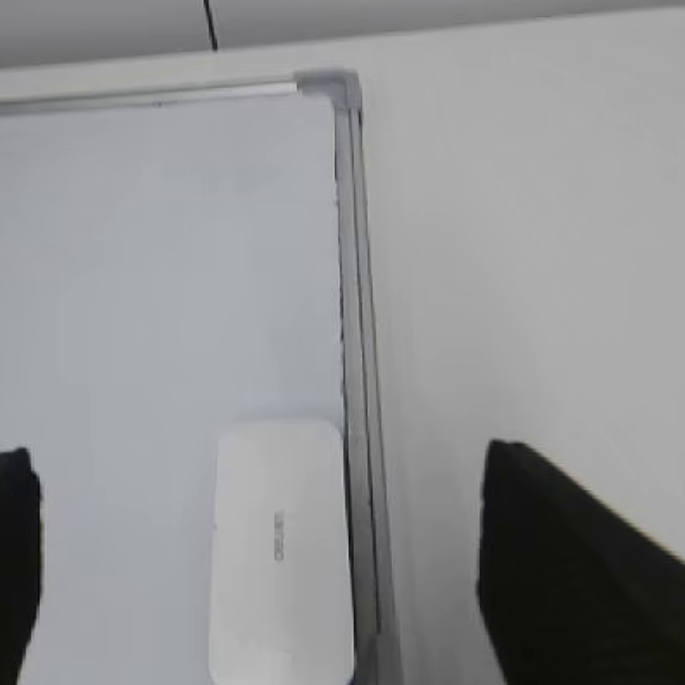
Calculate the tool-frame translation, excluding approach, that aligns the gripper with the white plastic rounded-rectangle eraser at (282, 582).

right by 1.4 centimetres, then down by 18.4 centimetres

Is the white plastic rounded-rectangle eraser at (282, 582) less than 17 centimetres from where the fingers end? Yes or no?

no

